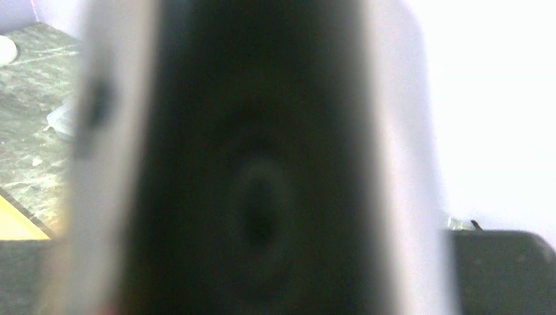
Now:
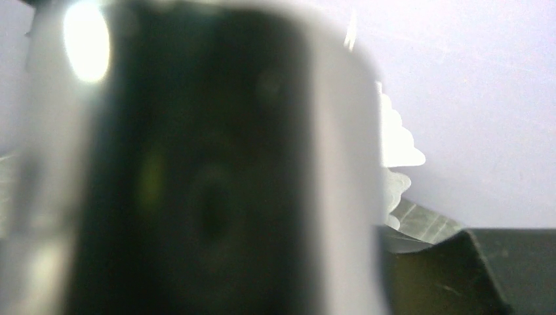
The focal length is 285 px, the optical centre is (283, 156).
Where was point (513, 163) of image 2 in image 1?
[472, 133]
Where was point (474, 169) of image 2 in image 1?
[431, 140]
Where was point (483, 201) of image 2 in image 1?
[436, 175]
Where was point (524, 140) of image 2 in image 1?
[487, 109]
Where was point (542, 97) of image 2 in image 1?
[513, 58]
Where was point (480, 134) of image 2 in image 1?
[443, 99]
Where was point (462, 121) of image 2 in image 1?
[426, 84]
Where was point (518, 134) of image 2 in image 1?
[482, 101]
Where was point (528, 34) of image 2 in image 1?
out of view
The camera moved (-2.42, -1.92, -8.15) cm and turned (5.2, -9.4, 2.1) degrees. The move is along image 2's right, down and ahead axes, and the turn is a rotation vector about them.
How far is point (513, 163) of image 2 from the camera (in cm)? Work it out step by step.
Same point in image 1: (472, 133)
Lens distortion: small
Without the rotation = (472, 133) rotated by (-5.2, 9.4, -2.1) degrees = (546, 149)
Parallax in x = 546 - 513 = 33 px
Pixels from centre = 546 - 283 = 263 px
Depth = (focal length · move right - pixels from centre · move ahead) / parallax = (285 · (-2.42) - 263 · (-8.15)) / 33 = (-689.7 - (-2143.45)) / 33 = 1453.75 / 33 = 44.1 cm
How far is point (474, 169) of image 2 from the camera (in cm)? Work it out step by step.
Same point in image 1: (431, 140)
Lens distortion: small
Without the rotation = (431, 140) rotated by (-5.2, 9.4, -2.1) degrees = (496, 159)
Parallax in x = 496 - 474 = 22 px
Pixels from centre = 496 - 283 = 213 px
Depth = (focal length · move right - pixels from centre · move ahead) / parallax = (285 · (-2.42) - 213 · (-8.15)) / 22 = (-689.7 - (-1735.95)) / 22 = 1046.25 / 22 = 47.6 cm
